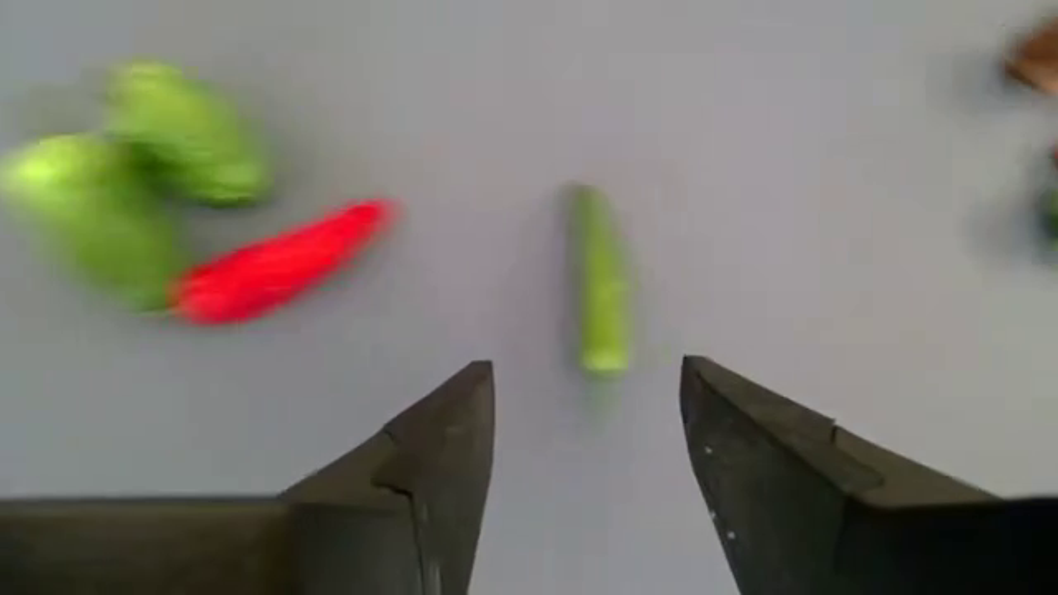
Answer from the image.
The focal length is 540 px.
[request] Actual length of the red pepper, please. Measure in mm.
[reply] 57
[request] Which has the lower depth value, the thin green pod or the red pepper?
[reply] red pepper
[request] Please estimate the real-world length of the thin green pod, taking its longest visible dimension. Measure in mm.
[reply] 56
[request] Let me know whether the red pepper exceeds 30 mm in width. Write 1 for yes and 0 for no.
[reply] 0
